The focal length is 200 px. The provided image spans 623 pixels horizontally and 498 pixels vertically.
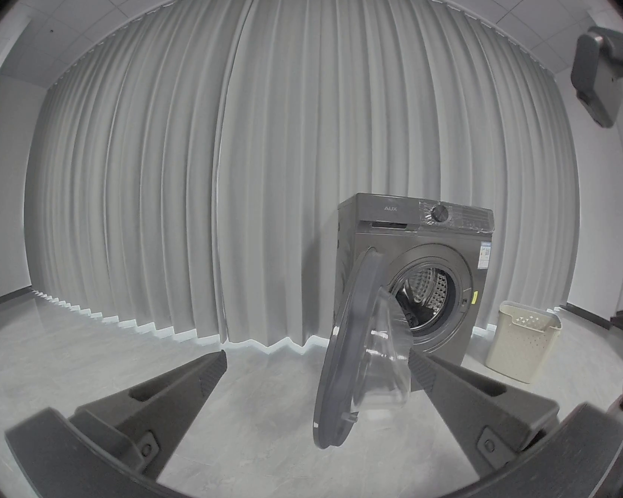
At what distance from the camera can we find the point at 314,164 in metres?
1.02

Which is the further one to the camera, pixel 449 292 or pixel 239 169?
pixel 239 169

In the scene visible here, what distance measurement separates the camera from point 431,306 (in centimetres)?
80.6

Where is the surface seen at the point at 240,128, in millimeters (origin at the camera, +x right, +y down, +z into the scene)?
(-384, -662, 928)

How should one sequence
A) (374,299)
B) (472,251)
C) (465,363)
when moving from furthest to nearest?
1. (465,363)
2. (472,251)
3. (374,299)

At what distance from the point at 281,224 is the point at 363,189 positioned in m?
0.48

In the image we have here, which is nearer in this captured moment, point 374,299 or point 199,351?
point 374,299

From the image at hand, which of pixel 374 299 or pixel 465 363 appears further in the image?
pixel 465 363

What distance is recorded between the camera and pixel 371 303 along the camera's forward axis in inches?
11.19

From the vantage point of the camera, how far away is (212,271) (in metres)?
1.04

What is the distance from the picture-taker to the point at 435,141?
93.6 cm

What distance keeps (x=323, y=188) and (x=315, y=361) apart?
960mm

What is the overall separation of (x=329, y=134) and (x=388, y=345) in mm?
1050

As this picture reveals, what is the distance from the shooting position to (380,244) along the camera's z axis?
0.61m

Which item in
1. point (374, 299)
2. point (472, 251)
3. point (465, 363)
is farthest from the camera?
point (465, 363)

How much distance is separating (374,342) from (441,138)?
3.954ft

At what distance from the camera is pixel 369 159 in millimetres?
990

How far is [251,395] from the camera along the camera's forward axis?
71.1cm

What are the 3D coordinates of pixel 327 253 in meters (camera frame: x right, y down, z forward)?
(0.087, 0.023, 1.073)

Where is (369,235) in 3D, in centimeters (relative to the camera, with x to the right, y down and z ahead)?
(18.2, -4.4, 60.2)

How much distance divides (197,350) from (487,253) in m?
1.56

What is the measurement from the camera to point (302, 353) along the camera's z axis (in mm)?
1050

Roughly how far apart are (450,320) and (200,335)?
1366mm
